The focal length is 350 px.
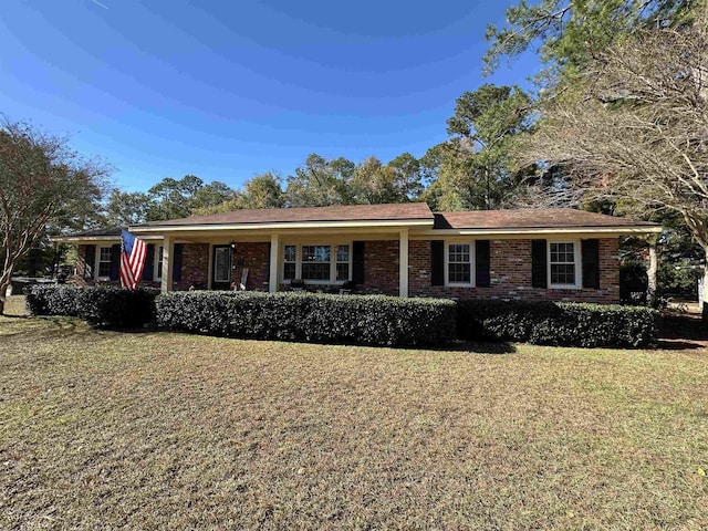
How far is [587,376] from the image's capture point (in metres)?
5.57

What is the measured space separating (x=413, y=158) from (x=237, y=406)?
29354 millimetres

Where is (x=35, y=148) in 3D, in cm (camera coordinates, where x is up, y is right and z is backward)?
(369, -1005, -1091)

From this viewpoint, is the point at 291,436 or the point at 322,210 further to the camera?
the point at 322,210

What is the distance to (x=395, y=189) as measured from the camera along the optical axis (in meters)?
30.6

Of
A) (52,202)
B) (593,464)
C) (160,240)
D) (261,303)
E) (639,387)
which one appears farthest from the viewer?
(160,240)

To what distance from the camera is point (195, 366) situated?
5781mm

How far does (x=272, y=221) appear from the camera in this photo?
10.6 metres

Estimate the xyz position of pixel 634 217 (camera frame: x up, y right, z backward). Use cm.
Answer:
(179, 1045, -1288)

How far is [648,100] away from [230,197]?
37.6 metres

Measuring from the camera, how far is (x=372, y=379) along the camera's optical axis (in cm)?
523

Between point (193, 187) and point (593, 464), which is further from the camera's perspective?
point (193, 187)

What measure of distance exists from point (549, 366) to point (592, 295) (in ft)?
16.9

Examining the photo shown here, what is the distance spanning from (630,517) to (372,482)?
1751 mm

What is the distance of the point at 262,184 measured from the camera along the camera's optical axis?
3312 cm

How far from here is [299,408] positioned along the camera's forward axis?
13.5 feet

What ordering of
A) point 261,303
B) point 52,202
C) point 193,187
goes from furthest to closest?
point 193,187 > point 52,202 > point 261,303

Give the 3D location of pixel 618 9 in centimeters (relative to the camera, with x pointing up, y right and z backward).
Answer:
(782, 809, -1055)

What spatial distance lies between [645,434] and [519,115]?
536 inches

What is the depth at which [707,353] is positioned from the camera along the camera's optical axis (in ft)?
24.2

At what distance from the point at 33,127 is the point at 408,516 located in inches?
611

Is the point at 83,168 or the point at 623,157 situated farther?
the point at 83,168

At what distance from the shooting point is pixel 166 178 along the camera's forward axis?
43.9m
